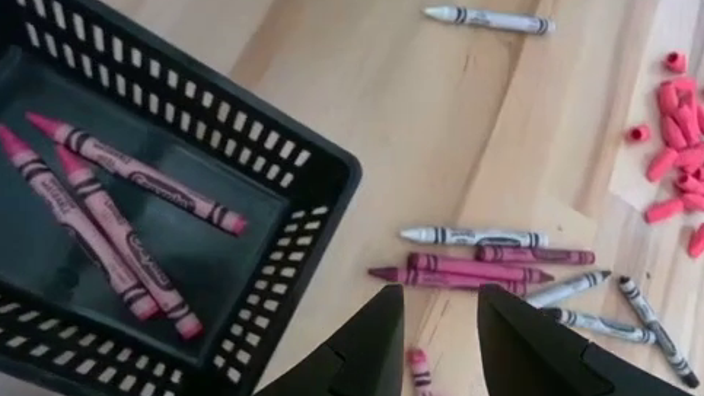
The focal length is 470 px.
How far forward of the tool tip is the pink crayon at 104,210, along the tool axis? Roughly 8.0 cm
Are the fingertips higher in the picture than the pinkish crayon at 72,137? Nope
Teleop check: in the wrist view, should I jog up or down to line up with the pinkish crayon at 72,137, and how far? Up 2.1 cm
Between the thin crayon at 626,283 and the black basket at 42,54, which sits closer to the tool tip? The black basket
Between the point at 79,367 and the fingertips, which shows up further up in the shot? The fingertips
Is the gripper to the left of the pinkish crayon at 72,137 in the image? Nope
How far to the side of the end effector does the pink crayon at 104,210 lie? Left 12.8 cm
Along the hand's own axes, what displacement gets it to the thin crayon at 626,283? Right 13.2 cm, down 8.6 cm, forward 16.8 cm
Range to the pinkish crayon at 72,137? Roughly 18.5 cm
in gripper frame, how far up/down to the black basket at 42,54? Up 5.2 cm
